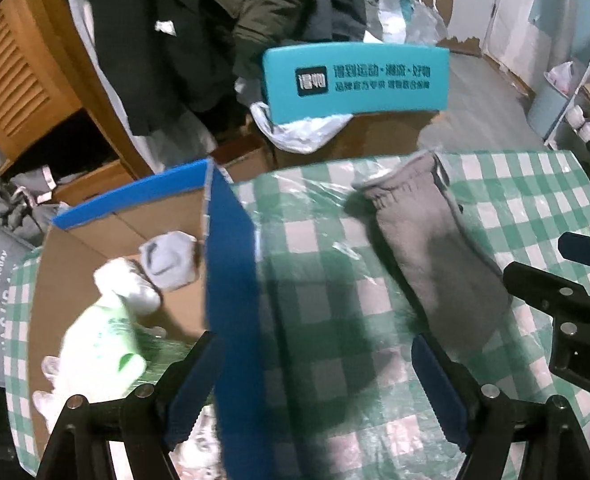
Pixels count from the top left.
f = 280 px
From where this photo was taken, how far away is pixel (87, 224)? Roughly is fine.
Close to 24 cm.

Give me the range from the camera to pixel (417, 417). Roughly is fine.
It's 19 cm away.

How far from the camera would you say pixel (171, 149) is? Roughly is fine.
65 cm or so.

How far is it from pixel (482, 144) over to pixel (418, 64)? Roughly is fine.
Roughly 65 cm.

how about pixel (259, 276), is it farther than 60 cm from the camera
no

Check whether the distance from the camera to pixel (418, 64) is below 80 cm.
yes

